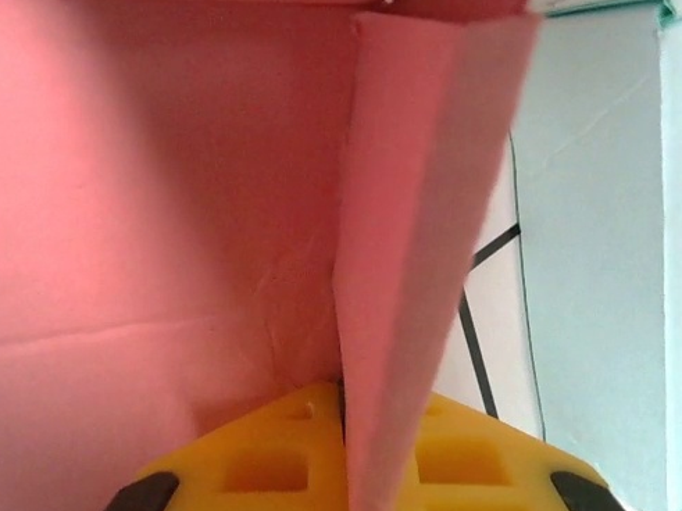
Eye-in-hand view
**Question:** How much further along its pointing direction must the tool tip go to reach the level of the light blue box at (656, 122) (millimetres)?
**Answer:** 45mm

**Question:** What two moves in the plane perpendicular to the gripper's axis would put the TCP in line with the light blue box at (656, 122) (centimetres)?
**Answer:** 6.3cm to the right; 3.7cm up

